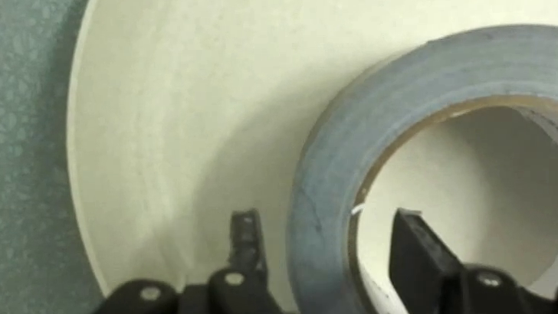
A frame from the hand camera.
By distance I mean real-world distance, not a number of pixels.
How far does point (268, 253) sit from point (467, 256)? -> 7.5 cm
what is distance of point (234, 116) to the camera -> 22.2 cm
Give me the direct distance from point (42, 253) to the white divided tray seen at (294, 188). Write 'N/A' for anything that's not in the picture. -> N/A
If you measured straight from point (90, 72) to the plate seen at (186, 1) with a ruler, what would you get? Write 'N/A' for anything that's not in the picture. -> 4.5 cm
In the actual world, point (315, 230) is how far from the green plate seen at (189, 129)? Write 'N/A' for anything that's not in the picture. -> N/A
